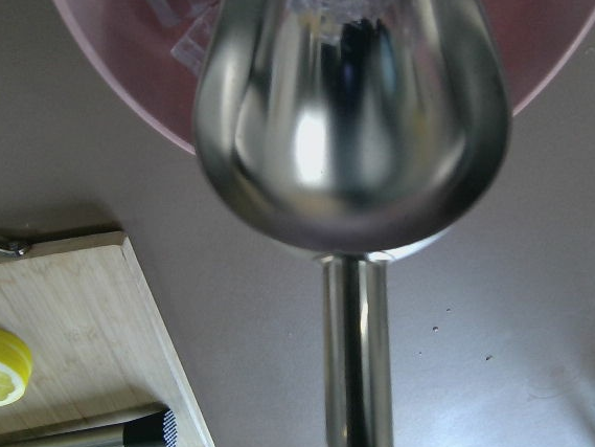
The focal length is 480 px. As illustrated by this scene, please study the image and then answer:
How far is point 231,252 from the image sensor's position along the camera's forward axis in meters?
0.341

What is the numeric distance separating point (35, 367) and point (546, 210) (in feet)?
1.291

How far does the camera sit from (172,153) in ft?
0.961

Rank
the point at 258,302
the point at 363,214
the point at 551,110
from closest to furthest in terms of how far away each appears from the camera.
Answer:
the point at 363,214, the point at 551,110, the point at 258,302

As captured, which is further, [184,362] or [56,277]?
[184,362]

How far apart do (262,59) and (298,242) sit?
0.149 ft

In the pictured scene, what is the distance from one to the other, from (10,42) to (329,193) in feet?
0.725

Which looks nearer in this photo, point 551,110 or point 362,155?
point 362,155

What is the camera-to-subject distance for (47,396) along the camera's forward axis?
37.9cm

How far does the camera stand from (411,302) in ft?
1.281

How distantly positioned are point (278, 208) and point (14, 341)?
0.991ft

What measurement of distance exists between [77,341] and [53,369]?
35mm

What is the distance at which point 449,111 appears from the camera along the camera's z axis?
11.5 centimetres

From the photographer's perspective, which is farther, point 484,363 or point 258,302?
point 484,363

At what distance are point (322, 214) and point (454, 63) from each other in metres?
0.049

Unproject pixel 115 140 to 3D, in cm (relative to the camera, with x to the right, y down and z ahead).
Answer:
(-10.6, -4.8, 28.5)

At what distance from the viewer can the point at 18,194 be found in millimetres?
298

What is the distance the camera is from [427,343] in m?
0.423

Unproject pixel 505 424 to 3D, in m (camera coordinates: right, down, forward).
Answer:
(0.225, 0.218, 0.515)

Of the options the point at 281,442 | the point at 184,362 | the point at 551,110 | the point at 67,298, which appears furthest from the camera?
the point at 281,442

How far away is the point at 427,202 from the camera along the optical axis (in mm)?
114

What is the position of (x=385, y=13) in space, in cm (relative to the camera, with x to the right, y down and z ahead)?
(2.1, -5.0, 11.4)

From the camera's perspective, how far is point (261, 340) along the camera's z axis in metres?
0.395
